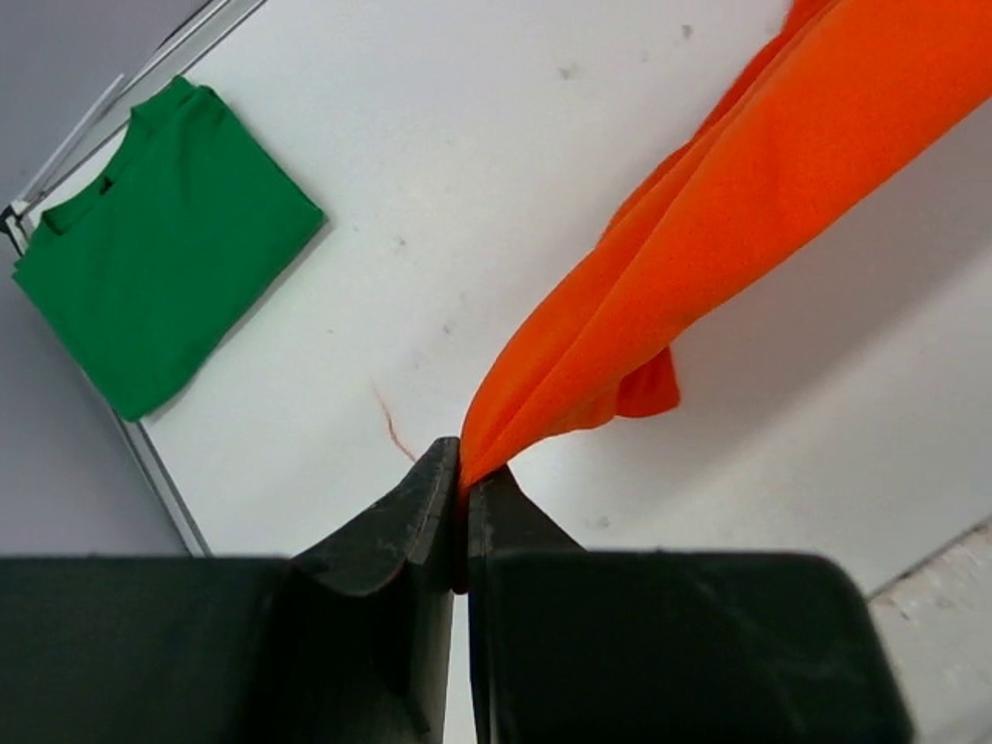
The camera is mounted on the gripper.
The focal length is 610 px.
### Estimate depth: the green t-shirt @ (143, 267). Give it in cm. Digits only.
53.4

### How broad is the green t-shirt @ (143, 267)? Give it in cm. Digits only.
24.4

